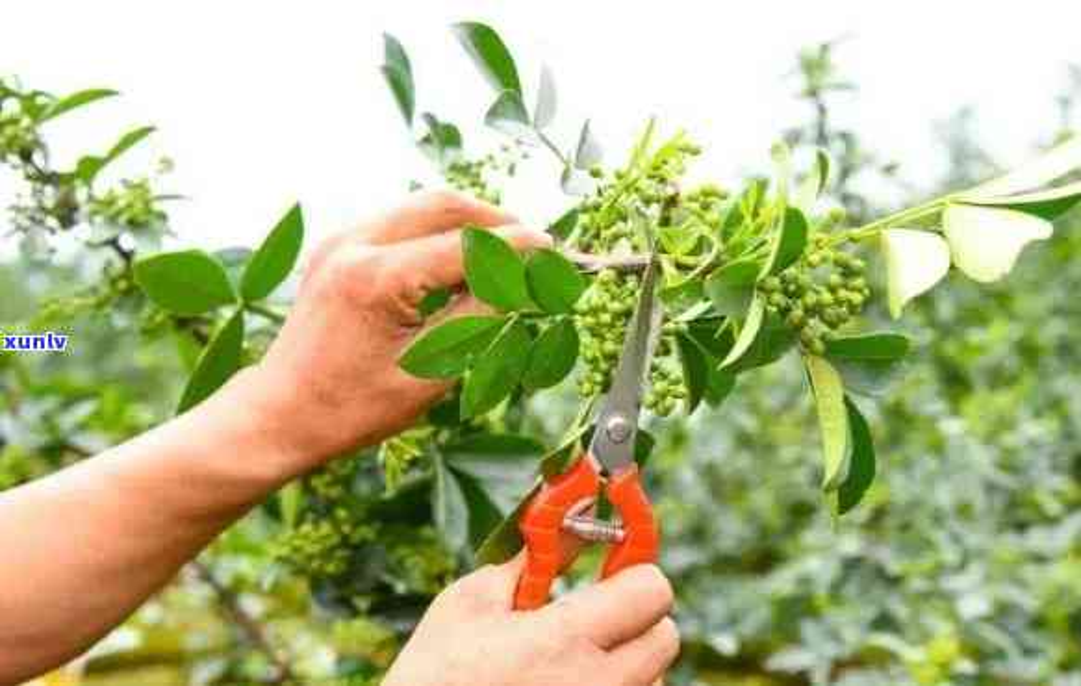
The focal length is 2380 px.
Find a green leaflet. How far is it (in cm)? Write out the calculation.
Position in the image: (829, 419)
Edges: (822, 358), (837, 486)
Size in the image = √((837 - 822)² + (486 - 358)²) = 129 px
Physical size ≈ 4.8 cm
Distance = focal length · physical size / size in the image = 2380 · 4.8 / 129 = 88.6 cm
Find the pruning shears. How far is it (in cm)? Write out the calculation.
Position in the image: (596, 473)
Edges: (536, 607), (655, 254)
Size in the image = √((655 - 536)² + (607 - 254)²) = 373 px
Physical size ≈ 14.8 cm
Distance = focal length · physical size / size in the image = 2380 · 14.8 / 373 = 94.4 cm
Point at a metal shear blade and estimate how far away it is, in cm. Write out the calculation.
Position in the image: (629, 381)
Edges: (607, 471), (655, 254)
Size in the image = √((655 - 607)² + (471 - 254)²) = 222 px
Physical size ≈ 8.7 cm
Distance = focal length · physical size / size in the image = 2380 · 8.7 / 222 = 93.3 cm
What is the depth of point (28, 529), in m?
1.027
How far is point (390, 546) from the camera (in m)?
1.227
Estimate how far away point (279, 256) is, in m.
1.071
